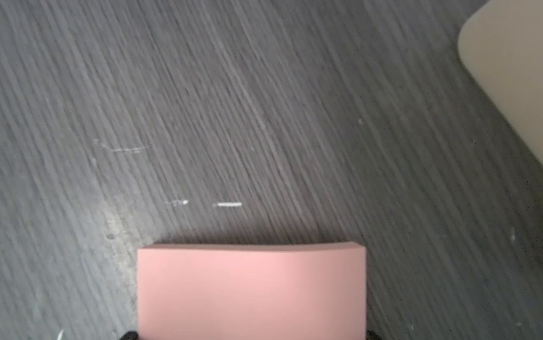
the surface at 339,102/the surface at 362,337 closer to camera: the surface at 362,337
camera-to-surface at 399,60 distance: 11 centimeters
the surface at 61,240 depth from viewpoint: 9 centimeters
the surface at 110,318 camera depth: 9 centimeters
